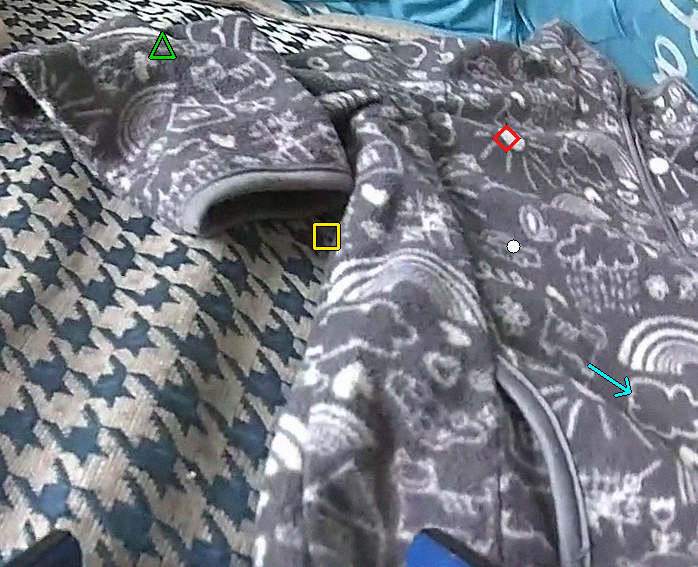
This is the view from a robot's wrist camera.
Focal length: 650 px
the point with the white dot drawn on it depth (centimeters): 27.3
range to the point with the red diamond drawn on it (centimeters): 32.6
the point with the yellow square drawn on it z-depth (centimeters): 27.1
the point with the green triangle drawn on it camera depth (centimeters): 28.3
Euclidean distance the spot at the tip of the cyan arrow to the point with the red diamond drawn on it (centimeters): 15.0
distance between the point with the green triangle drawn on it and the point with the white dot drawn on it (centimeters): 18.2
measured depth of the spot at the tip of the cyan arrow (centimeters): 23.3
